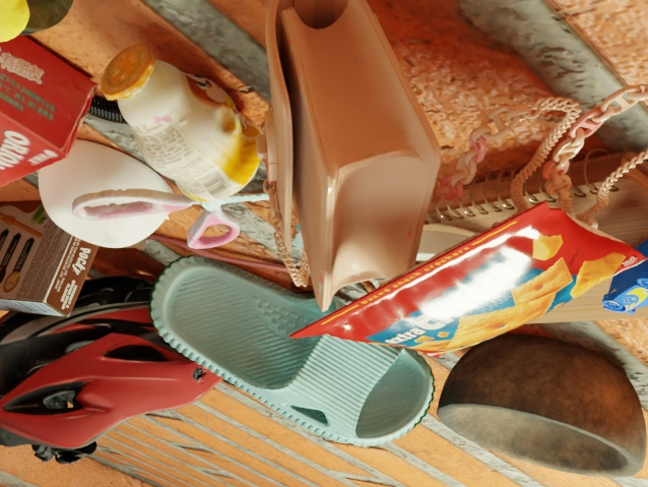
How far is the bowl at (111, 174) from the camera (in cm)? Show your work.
Edge pixels: (38, 189), (170, 189)
Real span across the line of sight ~ 10.6 cm
Span in pixels = 170 - 38 = 132 px
Focal length ~ 930 px
Distance = focal length * real span / span in pixels = 930 * 10.6 / 132 = 74.7 cm
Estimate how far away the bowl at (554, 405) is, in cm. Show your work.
Edge pixels: (444, 382), (646, 438)
Real span across the line of sight ~ 17.3 cm
Span in pixels = sqrt((646 - 444)**2 + (438 - 382)**2) = 210 px
Distance = focal length * real span / span in pixels = 930 * 17.3 / 210 = 76.6 cm
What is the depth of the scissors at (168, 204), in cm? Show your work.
Edge pixels: (84, 194), (266, 199)
Real span across the line of sight ~ 13.1 cm
Span in pixels = sqrt((266 - 84)**2 + (199 - 194)**2) = 182 px
Distance = focal length * real span / span in pixels = 930 * 13.1 / 182 = 66.9 cm
